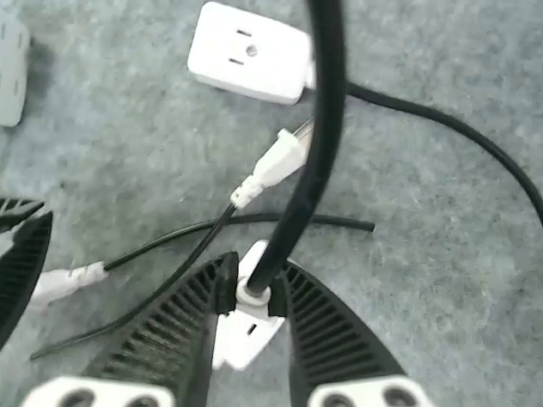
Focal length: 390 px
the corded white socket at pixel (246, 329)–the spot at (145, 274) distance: 0.059 m
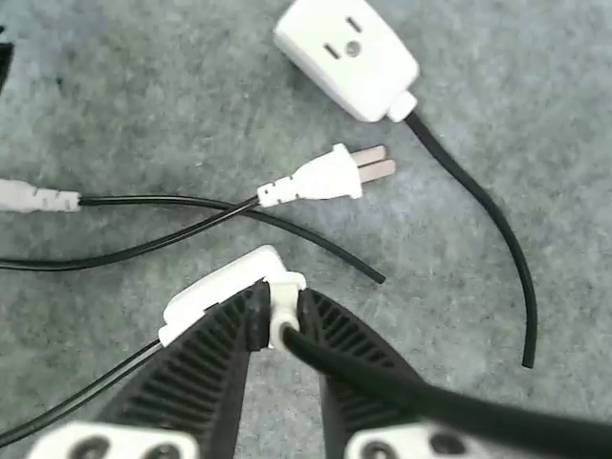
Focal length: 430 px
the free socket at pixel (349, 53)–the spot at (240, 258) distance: 0.090 m
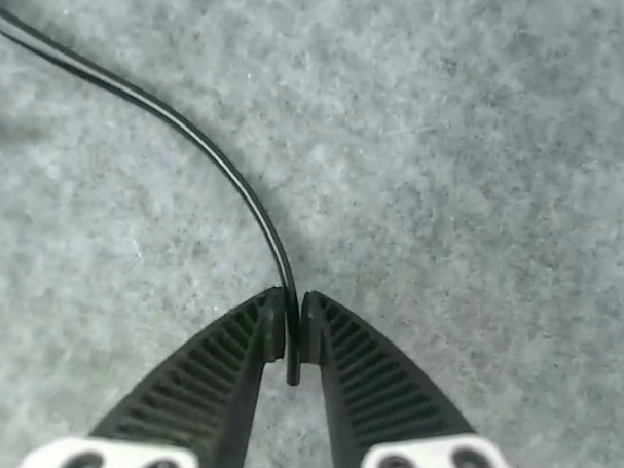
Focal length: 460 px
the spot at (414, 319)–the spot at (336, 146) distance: 0.054 m
